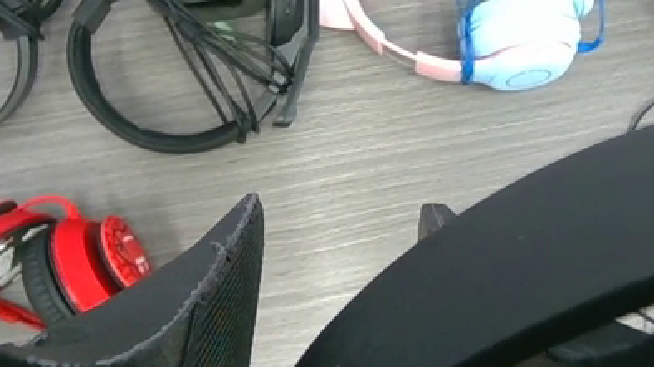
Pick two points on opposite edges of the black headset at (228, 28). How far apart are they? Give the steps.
Physical size ≈ 17.9 cm
Edge pixels: (68, 59), (318, 12)
Apparent size = √((318 − 68)² + (59 − 12)²) = 254 px
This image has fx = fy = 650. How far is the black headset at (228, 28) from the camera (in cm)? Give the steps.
Distance = focal length × physical size ÷ apparent size = 650 × 17.9 ÷ 254 = 45.8 cm
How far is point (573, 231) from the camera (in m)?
0.067
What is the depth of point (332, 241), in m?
0.487
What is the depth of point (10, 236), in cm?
40.4
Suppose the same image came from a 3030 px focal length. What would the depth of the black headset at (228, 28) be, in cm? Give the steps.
Distance = focal length × physical size ÷ apparent size = 3030 × 17.9 ÷ 254 = 213.5 cm
